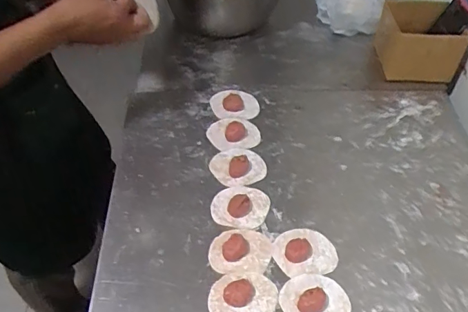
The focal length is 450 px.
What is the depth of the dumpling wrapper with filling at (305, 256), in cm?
63.7
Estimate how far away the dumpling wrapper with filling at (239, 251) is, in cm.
63.6
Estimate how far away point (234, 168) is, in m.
0.732
